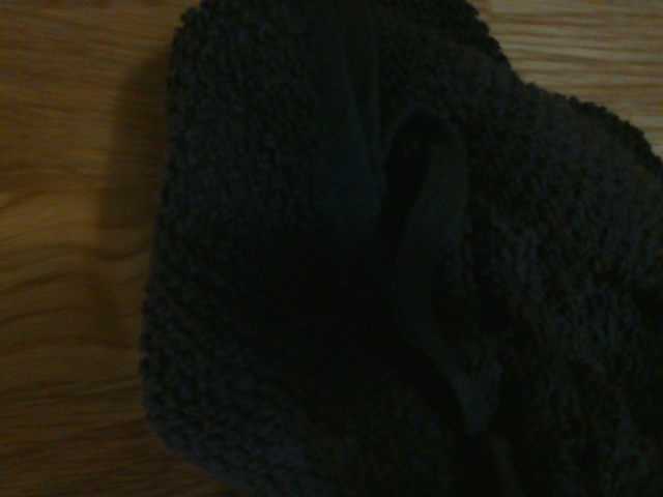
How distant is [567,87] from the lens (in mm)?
193

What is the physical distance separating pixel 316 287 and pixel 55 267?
0.256 feet

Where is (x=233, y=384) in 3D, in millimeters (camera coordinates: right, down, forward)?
(-23, 32, 143)

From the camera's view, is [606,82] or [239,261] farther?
[606,82]

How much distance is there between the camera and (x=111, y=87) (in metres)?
0.18

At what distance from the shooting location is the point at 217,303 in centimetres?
14.9

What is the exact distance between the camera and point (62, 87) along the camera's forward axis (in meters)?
0.18

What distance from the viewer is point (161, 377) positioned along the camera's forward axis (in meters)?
0.14

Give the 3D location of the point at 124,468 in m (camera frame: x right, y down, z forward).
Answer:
(-0.057, 0.063, 0.175)

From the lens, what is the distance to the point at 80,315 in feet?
0.58

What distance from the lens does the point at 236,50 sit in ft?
0.54

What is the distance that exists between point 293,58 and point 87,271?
0.08 meters

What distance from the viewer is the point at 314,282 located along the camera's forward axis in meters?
0.15

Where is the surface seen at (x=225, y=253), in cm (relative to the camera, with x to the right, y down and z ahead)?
(-2.6, 0.3, 15.1)

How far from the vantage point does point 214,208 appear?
0.501 ft

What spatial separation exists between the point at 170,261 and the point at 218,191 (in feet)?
0.07

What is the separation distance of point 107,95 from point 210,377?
3.57 inches

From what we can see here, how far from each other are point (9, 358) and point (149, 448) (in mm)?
46

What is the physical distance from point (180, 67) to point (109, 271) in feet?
0.20
